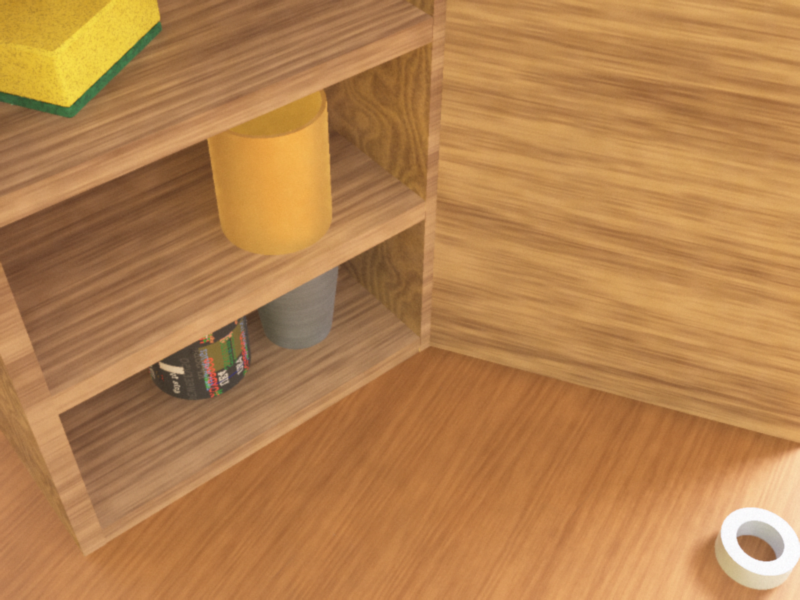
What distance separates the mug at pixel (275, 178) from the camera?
605 mm from the camera.
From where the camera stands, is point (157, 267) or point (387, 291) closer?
Point (157, 267) sits closer.
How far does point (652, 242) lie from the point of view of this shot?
Around 657 mm.
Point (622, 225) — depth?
The depth is 656 mm.
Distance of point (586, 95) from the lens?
The camera is 598 mm from point (586, 95).
